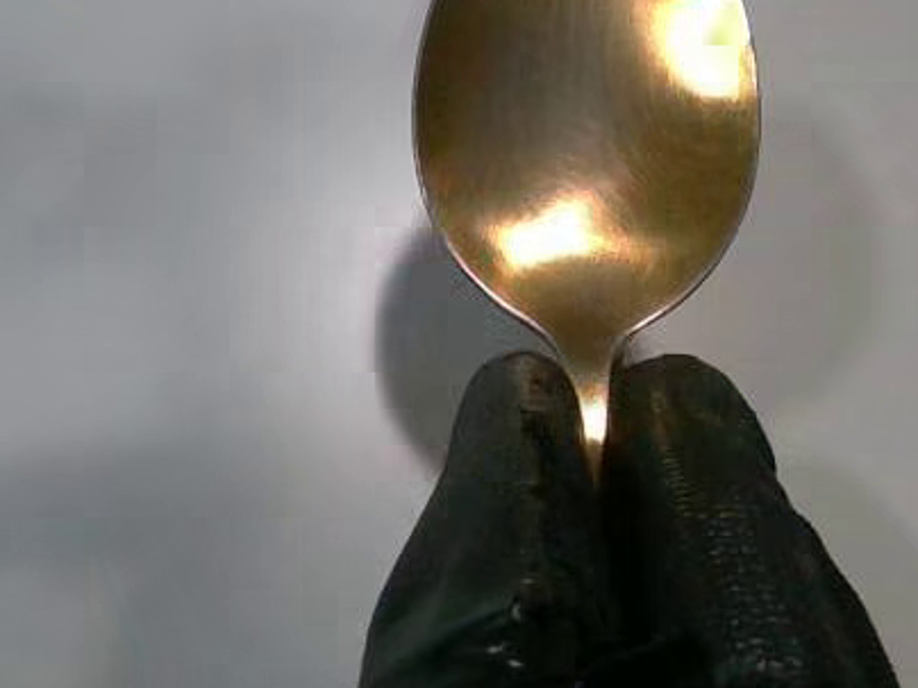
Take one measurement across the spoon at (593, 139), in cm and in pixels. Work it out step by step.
Real size ≈ 4.3 cm
Edge pixels: (424, 41), (738, 224)
Size in the image = √((738 − 424)² + (224 − 41)²) = 363 px
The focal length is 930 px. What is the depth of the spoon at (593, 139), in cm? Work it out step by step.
Depth = focal length × real size ÷ size in the image = 930 × 4.3 ÷ 363 = 11.0 cm
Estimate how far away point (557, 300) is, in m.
0.111
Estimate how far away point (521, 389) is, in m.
0.091
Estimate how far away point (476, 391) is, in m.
0.099
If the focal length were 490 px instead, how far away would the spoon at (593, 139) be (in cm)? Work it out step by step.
Depth = focal length × real size ÷ size in the image = 490 × 4.3 ÷ 363 = 5.8 cm
